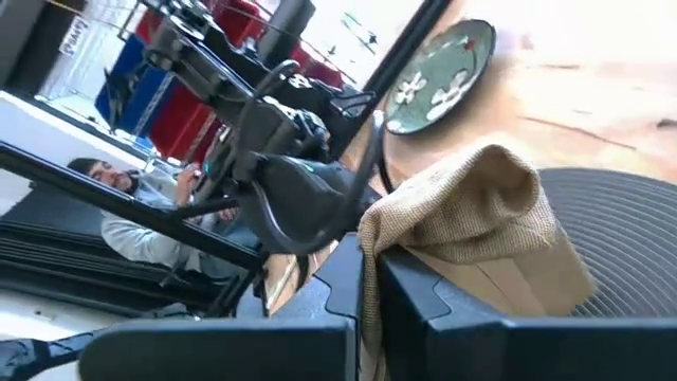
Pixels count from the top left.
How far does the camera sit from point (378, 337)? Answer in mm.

92 millimetres

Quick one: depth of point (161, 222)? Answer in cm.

66.1 centimetres

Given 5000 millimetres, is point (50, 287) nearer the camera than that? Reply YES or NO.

YES

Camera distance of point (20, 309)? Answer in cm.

215.6 centimetres

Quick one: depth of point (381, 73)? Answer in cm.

71.4 centimetres

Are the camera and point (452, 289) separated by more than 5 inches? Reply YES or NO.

NO

